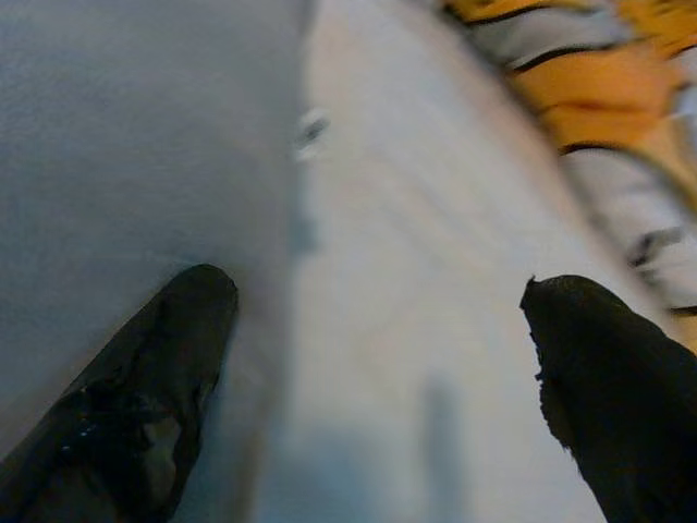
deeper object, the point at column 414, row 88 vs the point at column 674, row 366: the point at column 414, row 88
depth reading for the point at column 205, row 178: 4.3 inches
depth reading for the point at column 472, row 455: 7.5 inches
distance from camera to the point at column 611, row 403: 2.8 inches
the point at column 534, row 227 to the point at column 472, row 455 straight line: 5.7 inches
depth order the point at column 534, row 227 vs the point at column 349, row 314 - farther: the point at column 534, row 227
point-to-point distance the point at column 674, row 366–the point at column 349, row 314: 5.9 inches
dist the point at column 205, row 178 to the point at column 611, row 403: 3.8 inches
